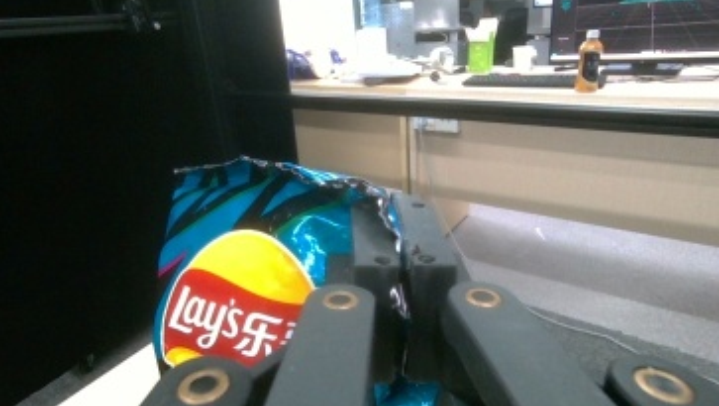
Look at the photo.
the crisp bag seen at <234, 280> camera range	13.3cm
the spot at <234, 8> camera depth	121.3cm
the spot at <96, 8> z-depth	110.3cm
the crisp bag seen at <234, 280> ↔ the spot at <246, 135> distance	131.1cm
far object the spot at <678, 335> vs the spot at <10, 50>	the spot at <678, 335>
distance from camera to the spot at <567, 6>	149.7cm
the spot at <246, 135> depth (from camera)	138.0cm
